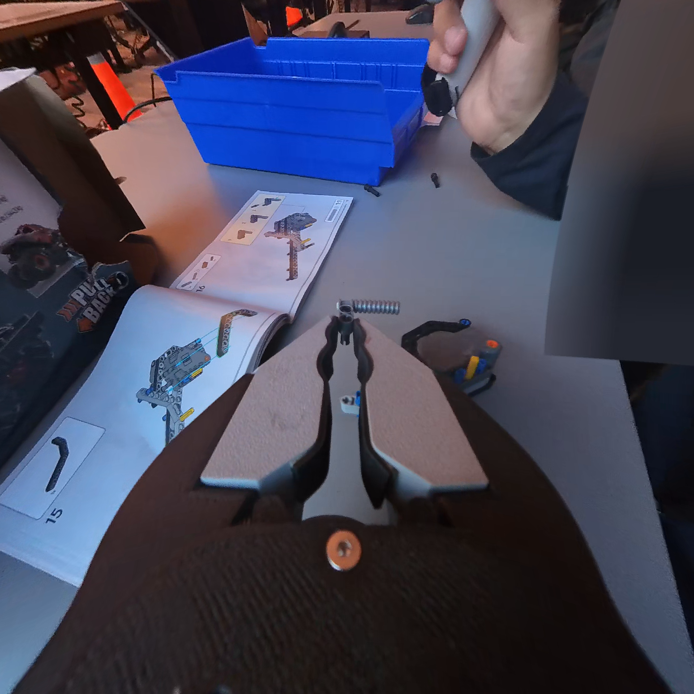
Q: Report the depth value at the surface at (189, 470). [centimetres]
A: 6.7
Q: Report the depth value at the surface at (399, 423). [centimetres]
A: 7.8
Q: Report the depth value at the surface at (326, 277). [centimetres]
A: 27.4
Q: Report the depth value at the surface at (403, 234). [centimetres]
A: 30.8
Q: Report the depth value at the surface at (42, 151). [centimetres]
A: 21.9
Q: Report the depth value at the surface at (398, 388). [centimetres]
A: 8.9
